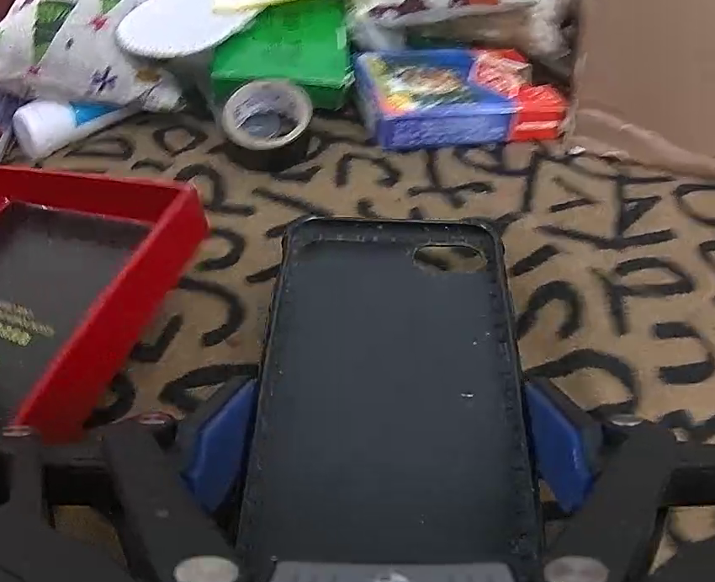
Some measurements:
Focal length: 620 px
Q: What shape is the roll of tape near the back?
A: The roll of tape is ring-shaped, with a round hole in the middle.
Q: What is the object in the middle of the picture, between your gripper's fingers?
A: A phone case
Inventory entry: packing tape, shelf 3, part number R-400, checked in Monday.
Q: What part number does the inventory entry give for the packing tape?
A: The part number given for the packing tape is R-400.
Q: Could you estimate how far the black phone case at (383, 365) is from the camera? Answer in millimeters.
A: ~145 millimeters
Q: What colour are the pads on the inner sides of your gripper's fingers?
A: The pads on your gripper's fingers are blue.
